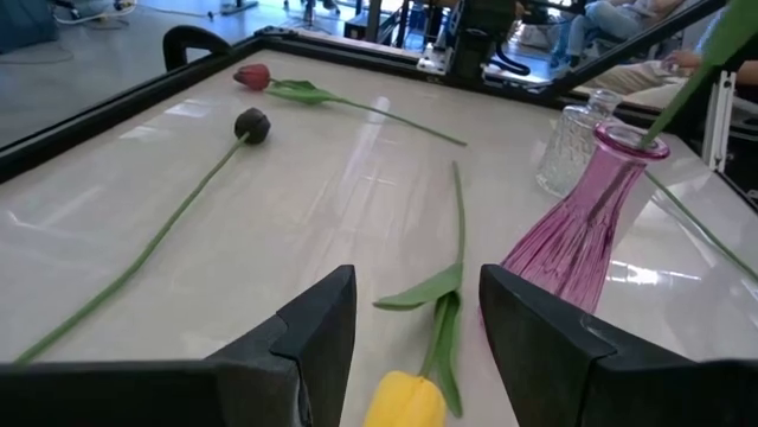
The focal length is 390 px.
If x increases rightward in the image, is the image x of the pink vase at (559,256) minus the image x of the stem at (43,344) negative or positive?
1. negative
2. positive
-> 2
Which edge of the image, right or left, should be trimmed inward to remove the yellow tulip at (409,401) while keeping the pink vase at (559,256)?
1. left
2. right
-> 1
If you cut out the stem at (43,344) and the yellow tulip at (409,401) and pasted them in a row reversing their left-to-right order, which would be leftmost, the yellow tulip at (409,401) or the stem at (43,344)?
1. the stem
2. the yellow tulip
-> 2
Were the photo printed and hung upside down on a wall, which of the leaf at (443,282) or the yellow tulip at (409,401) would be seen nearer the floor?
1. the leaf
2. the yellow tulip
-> 1
